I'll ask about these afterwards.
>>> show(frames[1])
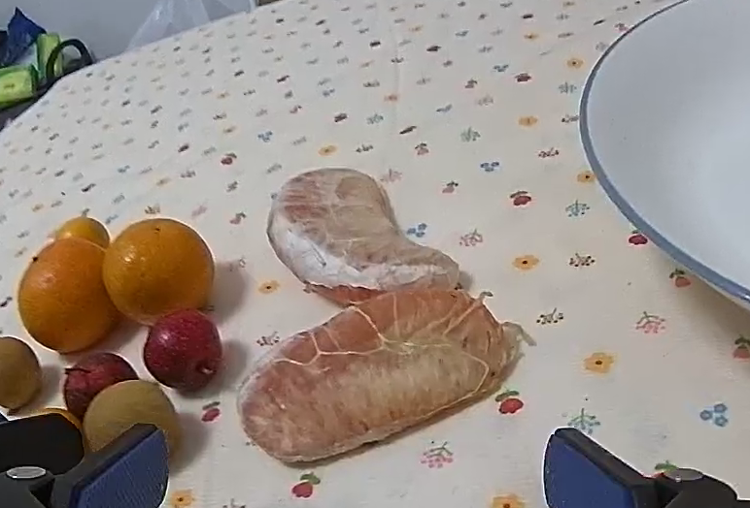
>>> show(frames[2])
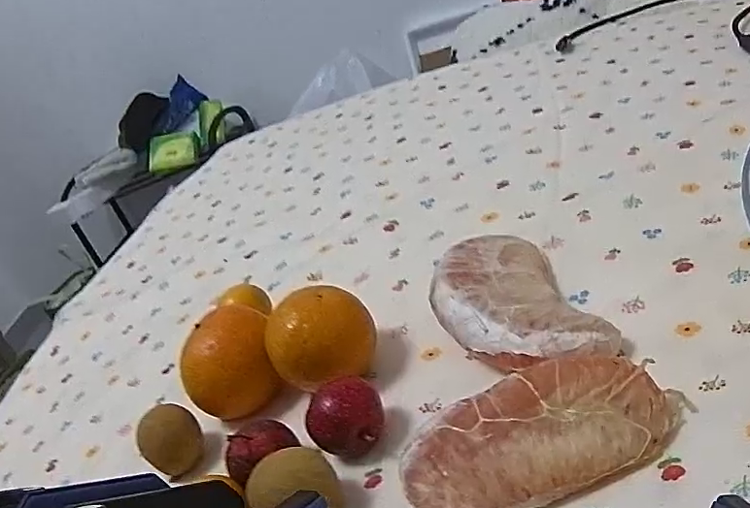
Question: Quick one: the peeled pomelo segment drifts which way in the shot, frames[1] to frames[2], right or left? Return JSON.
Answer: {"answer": "right"}

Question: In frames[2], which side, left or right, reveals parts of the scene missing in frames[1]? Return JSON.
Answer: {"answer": "left"}

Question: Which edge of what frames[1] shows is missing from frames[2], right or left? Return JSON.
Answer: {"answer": "right"}

